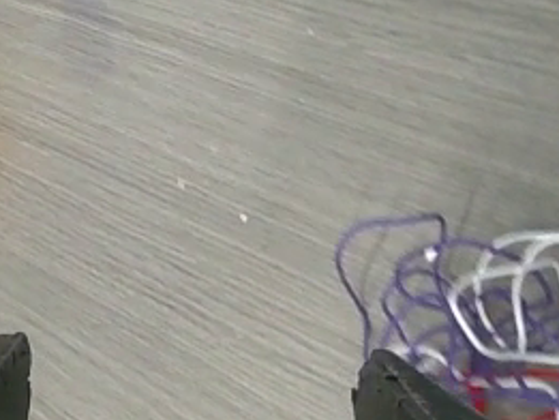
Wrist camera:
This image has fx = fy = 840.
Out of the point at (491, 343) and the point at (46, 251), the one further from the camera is the point at (46, 251).
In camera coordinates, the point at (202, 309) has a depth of 35.9 cm.
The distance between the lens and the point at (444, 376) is 30.5 cm.
